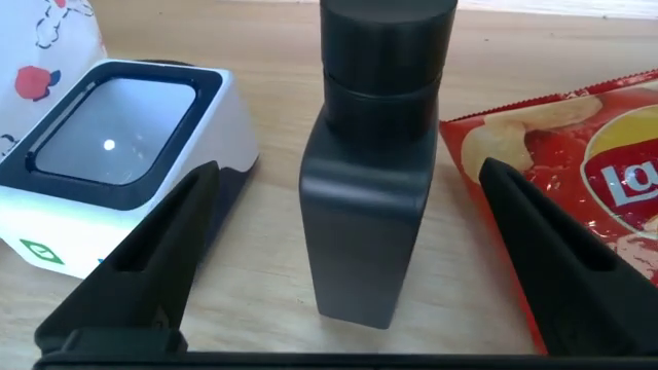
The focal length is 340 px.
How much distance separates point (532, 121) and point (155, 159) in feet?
0.61

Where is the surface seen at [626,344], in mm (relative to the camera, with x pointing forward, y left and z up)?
(61, -56, -30)

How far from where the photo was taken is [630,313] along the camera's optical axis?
0.211ft

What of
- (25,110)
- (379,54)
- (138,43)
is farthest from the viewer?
(138,43)

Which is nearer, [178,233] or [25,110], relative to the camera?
[178,233]

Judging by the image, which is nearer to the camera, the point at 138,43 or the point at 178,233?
the point at 178,233

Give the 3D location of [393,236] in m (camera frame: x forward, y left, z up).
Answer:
(0.090, -0.019, -0.014)

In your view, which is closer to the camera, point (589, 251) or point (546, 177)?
point (589, 251)

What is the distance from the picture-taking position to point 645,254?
0.12 metres

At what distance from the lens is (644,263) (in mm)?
115

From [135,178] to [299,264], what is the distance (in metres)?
0.09

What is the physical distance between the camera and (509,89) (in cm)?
28.7

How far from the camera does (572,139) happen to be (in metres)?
0.15

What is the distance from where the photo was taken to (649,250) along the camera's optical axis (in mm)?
115

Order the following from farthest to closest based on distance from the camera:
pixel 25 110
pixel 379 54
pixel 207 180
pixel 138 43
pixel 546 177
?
pixel 138 43 → pixel 25 110 → pixel 546 177 → pixel 207 180 → pixel 379 54

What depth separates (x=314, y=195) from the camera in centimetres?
8.7

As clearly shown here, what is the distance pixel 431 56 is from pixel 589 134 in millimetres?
126

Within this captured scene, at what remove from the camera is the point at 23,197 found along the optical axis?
139 mm

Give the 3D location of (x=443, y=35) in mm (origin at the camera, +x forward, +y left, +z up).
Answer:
(69, -25, 31)

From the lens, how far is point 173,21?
39.3cm

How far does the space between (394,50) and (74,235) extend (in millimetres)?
147

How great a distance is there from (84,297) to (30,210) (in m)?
0.10

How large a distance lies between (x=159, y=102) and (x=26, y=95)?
103 millimetres
